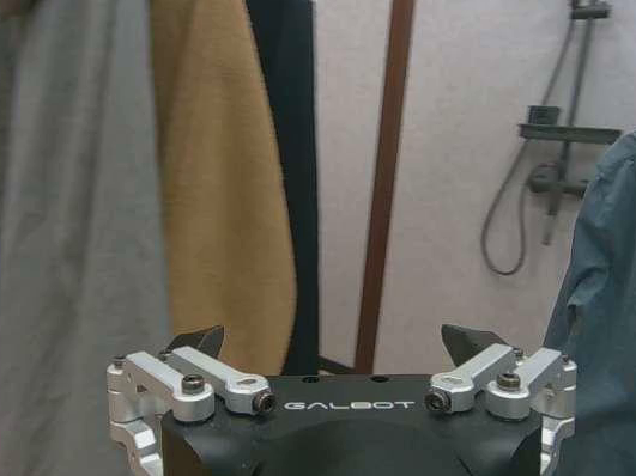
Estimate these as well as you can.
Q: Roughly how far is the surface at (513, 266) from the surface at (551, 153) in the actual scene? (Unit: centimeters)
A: 40.2 centimeters
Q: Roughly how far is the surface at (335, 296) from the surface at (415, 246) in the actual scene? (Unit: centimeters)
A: 42.6 centimeters
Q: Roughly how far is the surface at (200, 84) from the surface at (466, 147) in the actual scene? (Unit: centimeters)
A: 146.9 centimeters
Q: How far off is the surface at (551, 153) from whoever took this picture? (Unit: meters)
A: 1.551 meters
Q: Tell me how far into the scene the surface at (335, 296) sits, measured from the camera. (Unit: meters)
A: 2.057 meters
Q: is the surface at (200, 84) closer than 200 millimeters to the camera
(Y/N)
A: N
